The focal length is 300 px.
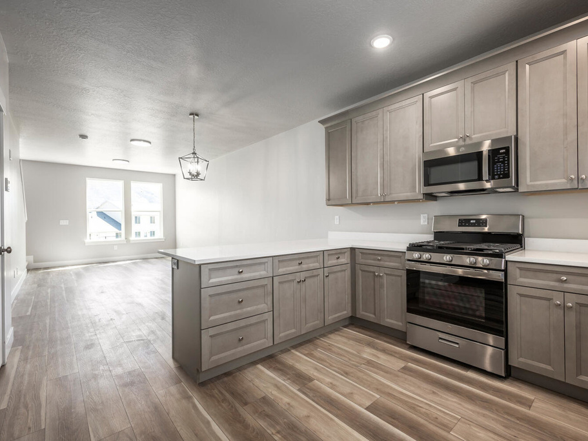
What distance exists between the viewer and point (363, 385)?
2082 mm

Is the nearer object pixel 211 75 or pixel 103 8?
pixel 103 8

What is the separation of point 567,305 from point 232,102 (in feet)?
12.3

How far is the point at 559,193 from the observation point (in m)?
2.19

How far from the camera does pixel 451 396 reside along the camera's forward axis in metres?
1.92

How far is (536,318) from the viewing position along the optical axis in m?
1.95

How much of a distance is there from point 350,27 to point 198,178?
8.48 feet

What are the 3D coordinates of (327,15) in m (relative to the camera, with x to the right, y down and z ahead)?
(0.25, -1.48, 2.14)

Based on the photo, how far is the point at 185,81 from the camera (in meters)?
3.22

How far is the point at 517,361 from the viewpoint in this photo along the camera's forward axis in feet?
6.68

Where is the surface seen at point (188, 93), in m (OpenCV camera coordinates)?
(-1.22, -1.47, 3.51)

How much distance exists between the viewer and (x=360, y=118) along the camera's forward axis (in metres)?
3.31

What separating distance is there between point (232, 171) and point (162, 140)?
4.72 feet

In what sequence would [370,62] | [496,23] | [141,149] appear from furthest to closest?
[141,149] → [370,62] → [496,23]

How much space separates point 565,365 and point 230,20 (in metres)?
3.29

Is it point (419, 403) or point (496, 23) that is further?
point (496, 23)

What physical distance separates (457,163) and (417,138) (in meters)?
0.47

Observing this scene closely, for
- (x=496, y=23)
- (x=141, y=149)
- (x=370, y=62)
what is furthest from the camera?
(x=141, y=149)

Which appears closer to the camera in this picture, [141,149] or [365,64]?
[365,64]

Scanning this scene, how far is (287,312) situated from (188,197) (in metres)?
6.70

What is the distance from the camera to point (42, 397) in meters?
2.09

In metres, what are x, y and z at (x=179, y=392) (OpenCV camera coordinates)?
(-0.79, 1.18, 2.10)

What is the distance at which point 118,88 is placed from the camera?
134 inches
